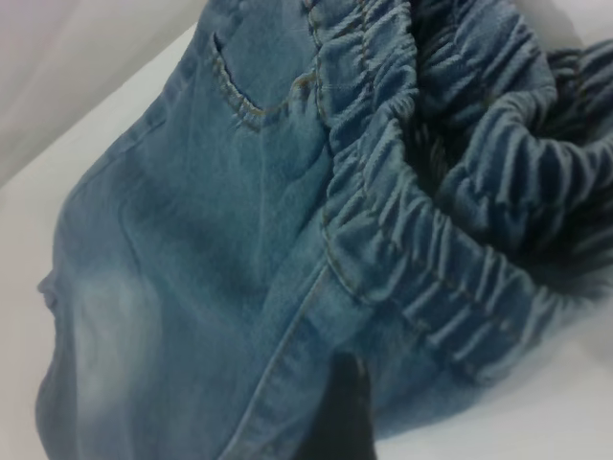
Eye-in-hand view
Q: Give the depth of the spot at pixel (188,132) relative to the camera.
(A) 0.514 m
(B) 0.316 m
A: (B)
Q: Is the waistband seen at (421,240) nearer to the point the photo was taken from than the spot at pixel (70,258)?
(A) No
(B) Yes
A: (B)
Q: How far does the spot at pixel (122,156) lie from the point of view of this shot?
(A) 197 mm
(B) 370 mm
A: (B)
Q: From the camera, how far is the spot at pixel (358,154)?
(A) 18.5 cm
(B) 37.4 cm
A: (A)
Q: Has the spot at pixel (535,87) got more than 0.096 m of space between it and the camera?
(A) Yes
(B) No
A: (A)
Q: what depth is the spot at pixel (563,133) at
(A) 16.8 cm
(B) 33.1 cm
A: (A)
